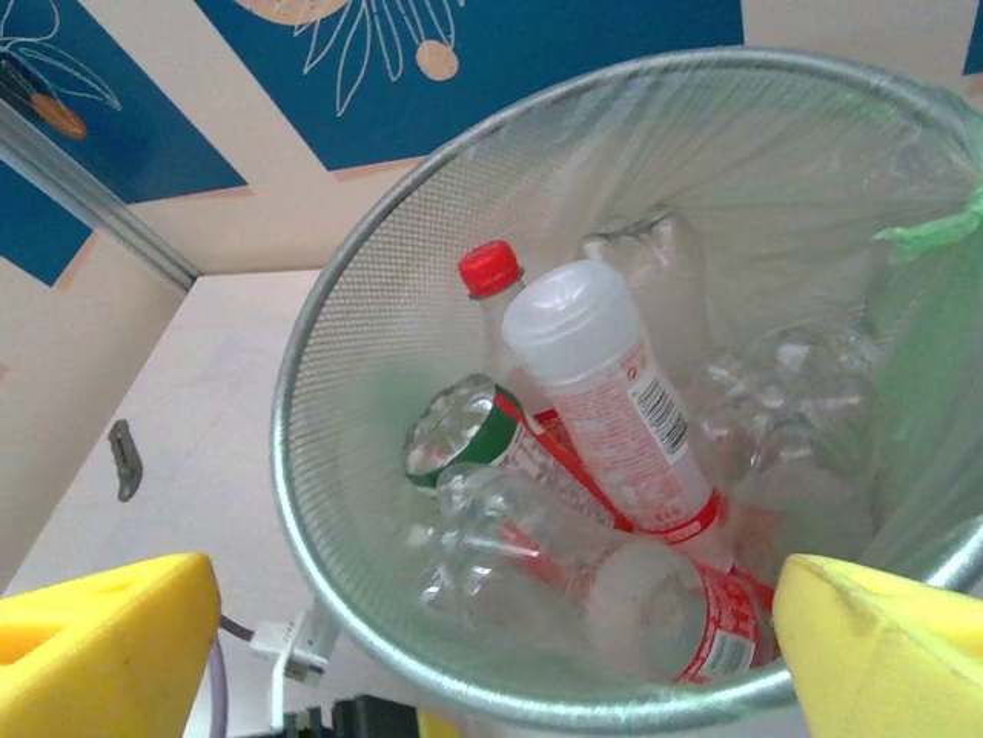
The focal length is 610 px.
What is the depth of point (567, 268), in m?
0.261
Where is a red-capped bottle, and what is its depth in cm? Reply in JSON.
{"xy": [492, 269], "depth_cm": 30.1}
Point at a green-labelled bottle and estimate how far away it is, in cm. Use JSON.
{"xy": [461, 438], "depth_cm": 26.3}
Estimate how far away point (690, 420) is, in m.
0.266
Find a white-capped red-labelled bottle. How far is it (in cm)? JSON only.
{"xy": [607, 385], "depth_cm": 24.5}
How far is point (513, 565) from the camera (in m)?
0.203
